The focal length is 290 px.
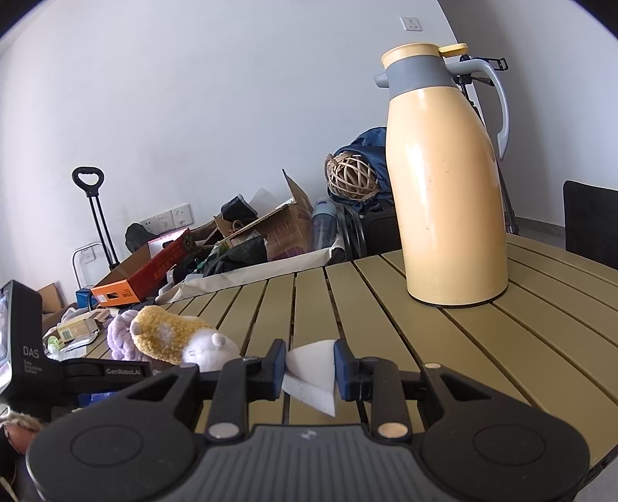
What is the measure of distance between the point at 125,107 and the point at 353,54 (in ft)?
3.454

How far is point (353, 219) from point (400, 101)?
13.55 inches

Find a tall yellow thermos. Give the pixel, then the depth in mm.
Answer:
(444, 185), 266 mm

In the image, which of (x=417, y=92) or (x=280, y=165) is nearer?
(x=417, y=92)

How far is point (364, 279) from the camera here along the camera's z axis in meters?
0.479

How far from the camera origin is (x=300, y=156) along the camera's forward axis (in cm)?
106.7

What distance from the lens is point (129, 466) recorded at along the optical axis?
0.126 ft

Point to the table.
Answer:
(502, 348)

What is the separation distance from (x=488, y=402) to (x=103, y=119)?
1581 millimetres

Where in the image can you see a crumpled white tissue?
(311, 371)

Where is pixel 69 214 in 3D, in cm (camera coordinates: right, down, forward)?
(-124.9, -33.1, 107.0)

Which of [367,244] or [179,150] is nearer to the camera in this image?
[367,244]

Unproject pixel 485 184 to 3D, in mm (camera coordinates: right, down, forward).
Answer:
(189, -101, 257)

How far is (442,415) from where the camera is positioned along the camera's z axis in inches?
2.40

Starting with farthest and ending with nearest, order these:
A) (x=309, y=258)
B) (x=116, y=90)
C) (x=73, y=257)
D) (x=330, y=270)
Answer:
1. (x=73, y=257)
2. (x=116, y=90)
3. (x=309, y=258)
4. (x=330, y=270)

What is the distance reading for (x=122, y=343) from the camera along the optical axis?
0.273 metres

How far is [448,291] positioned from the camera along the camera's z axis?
11.85 inches

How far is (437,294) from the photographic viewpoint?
311mm

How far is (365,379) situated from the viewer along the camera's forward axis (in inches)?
3.64

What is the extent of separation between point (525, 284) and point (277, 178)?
0.984 meters
